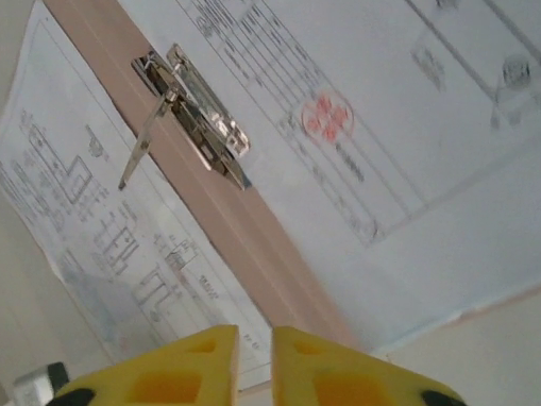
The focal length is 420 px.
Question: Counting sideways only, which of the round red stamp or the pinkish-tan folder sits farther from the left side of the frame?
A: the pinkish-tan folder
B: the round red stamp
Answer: B

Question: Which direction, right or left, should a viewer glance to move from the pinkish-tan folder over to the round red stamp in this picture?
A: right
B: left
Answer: A

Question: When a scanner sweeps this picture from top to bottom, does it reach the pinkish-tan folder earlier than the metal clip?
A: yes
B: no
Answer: B

